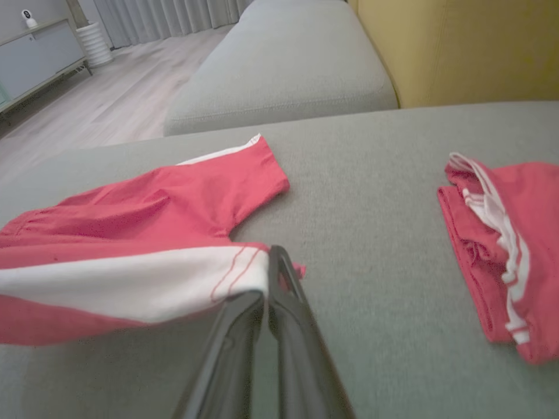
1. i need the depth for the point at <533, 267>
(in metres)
The point at <533, 267> sits about 0.191 metres away.
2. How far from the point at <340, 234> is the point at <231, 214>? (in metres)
Roughly 0.114 metres.
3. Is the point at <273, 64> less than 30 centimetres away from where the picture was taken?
No.
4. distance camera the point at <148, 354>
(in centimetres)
Its depth is about 22.5 centimetres.
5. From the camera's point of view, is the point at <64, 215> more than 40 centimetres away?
No.
